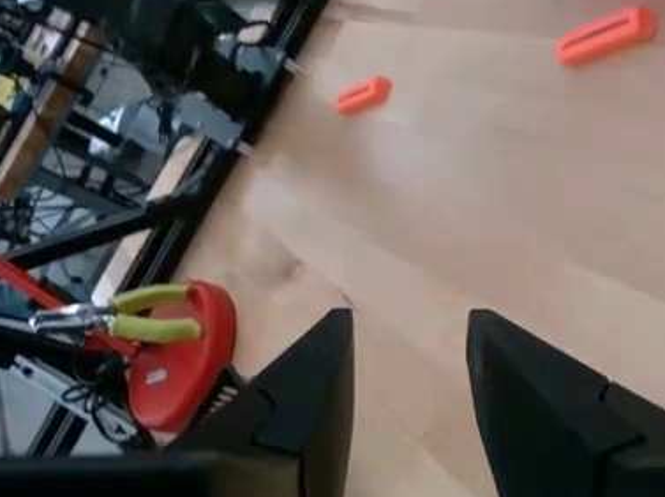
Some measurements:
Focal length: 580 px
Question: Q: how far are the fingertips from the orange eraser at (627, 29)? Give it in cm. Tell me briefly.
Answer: 32.0cm.

